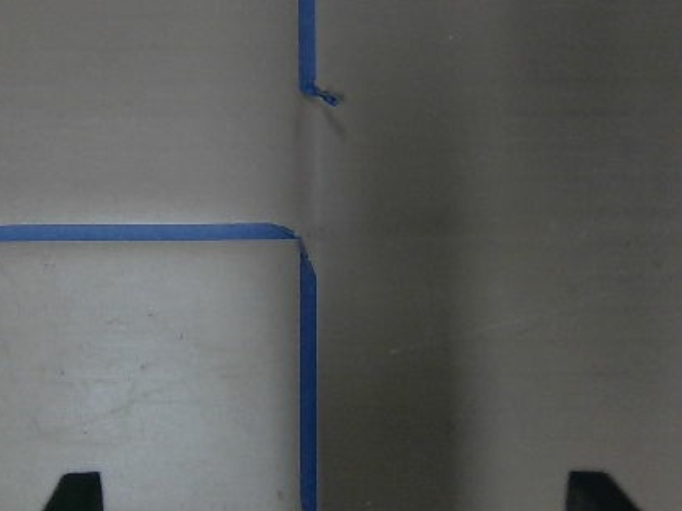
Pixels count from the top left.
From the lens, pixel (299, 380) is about 47.2 cm away.
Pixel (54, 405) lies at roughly 46.2 cm from the camera.
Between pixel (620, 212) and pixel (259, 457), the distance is 26.7 cm.
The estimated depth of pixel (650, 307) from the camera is 48.3 cm.
